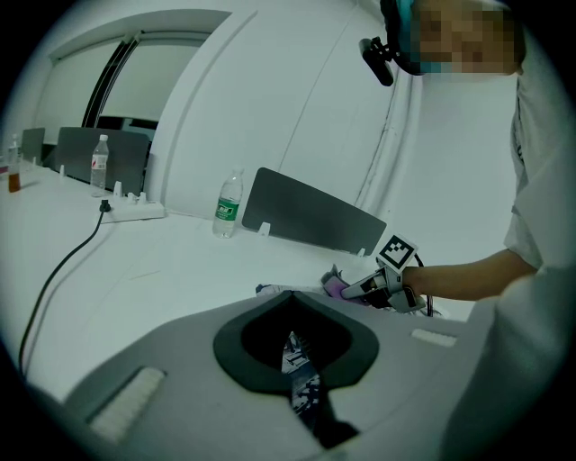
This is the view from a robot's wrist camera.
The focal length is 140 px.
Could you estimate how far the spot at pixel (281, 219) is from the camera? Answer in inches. Looks like 21.5in.
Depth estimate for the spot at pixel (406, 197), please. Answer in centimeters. The depth is 81.1cm.
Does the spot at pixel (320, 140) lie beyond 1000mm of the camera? No.
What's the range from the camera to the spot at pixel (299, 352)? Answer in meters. About 0.167m.
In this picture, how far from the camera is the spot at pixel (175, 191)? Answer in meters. It's 0.471m away.
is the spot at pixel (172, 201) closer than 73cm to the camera Yes.
